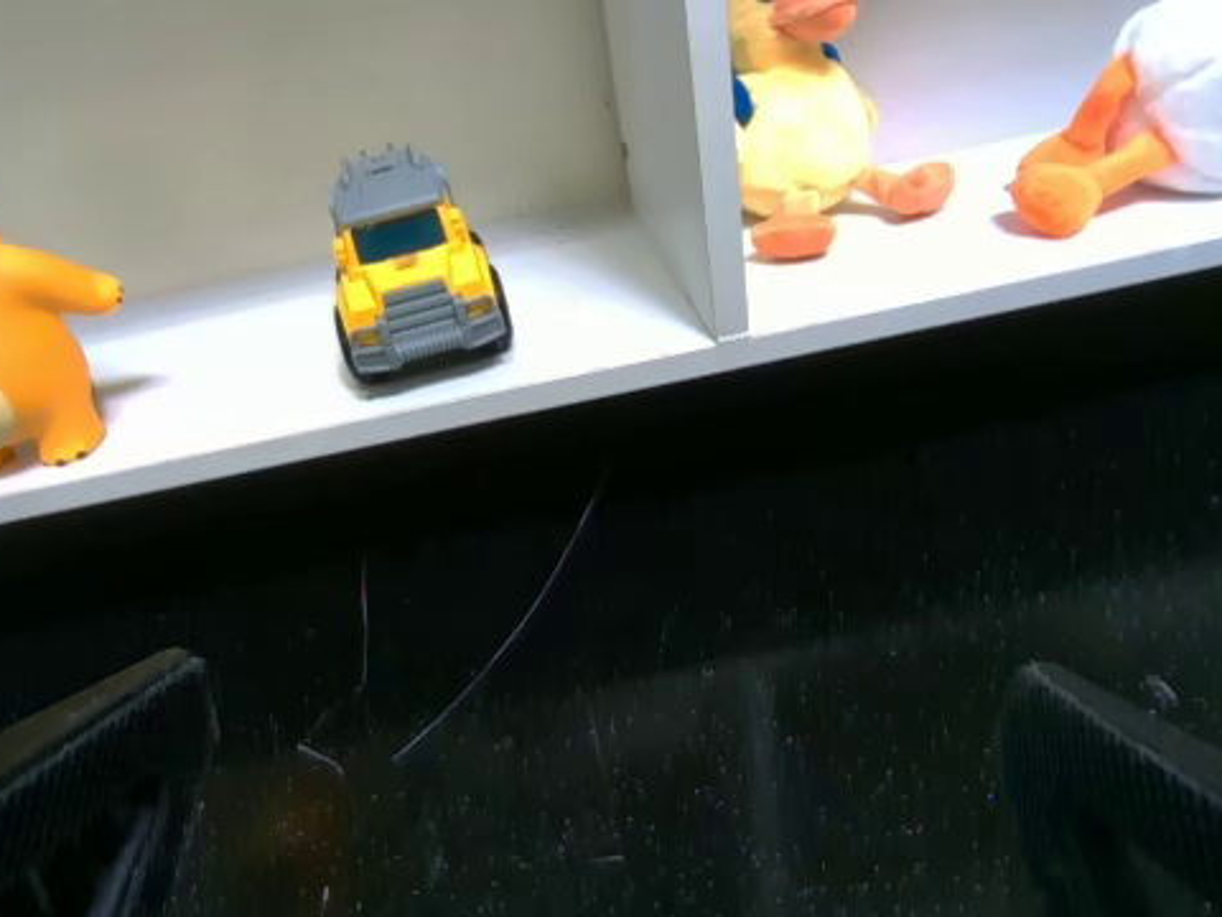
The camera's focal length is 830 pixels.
Would a robot be mistaken if it reported that the duck seen at [808, 115] appears right of the truck seen at [423, 309] in the camera image?
no
If y grows downward from the top of the photo, does the truck seen at [423, 309] have a smaller y than the duck seen at [808, 115]?
no
If the duck seen at [808, 115] stays put and the truck seen at [423, 309] is nudged so they touch, which way is the truck seen at [423, 309] nudged, right or left, as the camera sees it?
right
